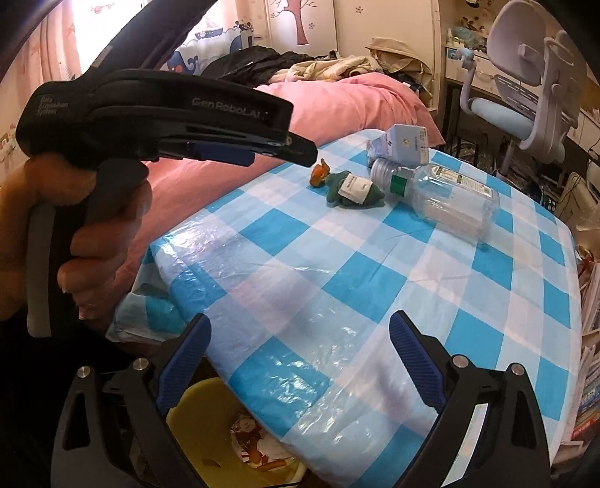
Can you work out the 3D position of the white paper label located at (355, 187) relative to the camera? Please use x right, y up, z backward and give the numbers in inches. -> 2.5, 2.9, -10.0
